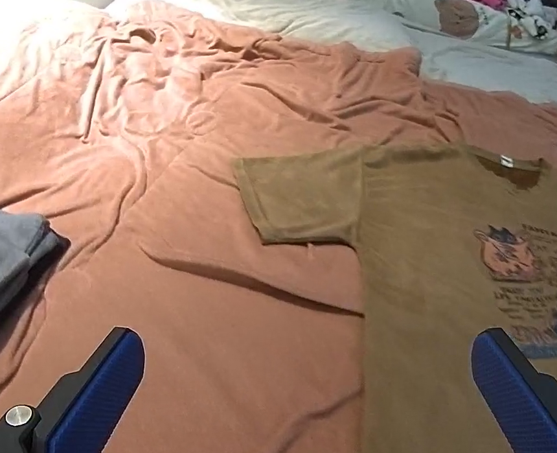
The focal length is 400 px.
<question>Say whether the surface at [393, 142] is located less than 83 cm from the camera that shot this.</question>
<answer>Yes.</answer>
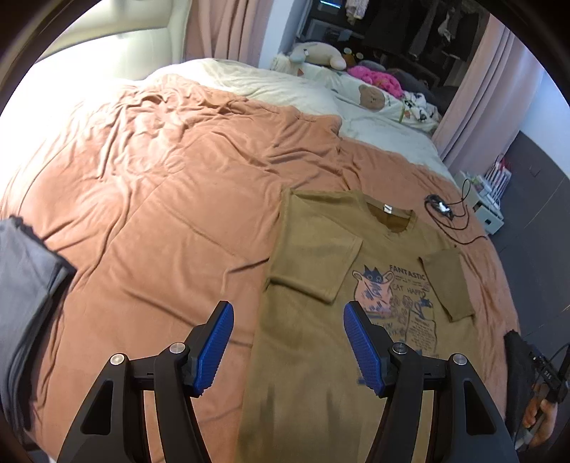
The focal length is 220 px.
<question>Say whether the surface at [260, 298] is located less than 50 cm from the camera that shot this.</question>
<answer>Yes.</answer>
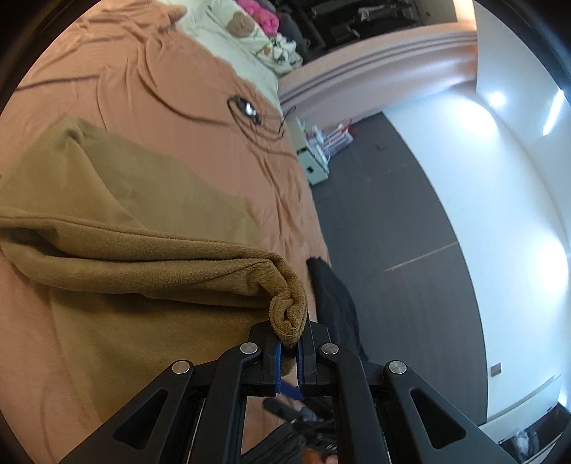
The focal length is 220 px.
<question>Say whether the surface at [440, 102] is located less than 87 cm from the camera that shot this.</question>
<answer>No.</answer>
